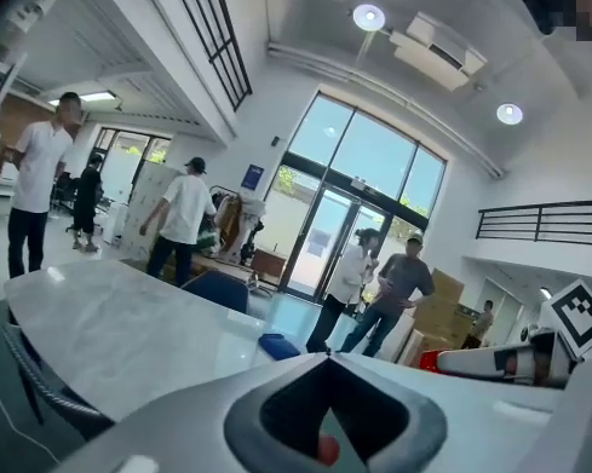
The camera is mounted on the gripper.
camera range to the spot at (213,176) (m): 3.34
the spot at (378,212) to the spot at (430,212) dist (m): 1.30
the spot at (463,117) camera range (m): 2.86
depth at the spot at (335,301) (m): 1.69
